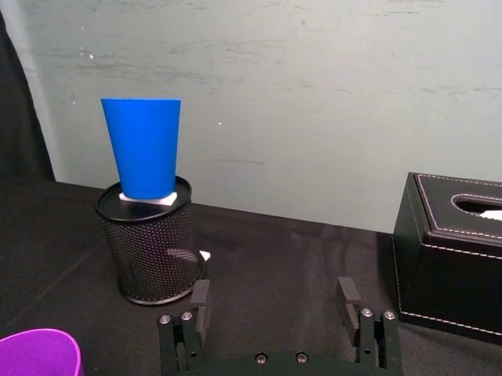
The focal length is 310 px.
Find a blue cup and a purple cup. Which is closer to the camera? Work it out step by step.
Blue cup: at (143, 125), depth ≈ 23.2 cm
Purple cup: at (37, 352), depth ≈ 17.0 cm
Comparison: 17.0 < 23.2
Closer: purple cup
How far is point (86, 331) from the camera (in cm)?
26.2
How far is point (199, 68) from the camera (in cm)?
67.8
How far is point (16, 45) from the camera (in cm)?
75.5
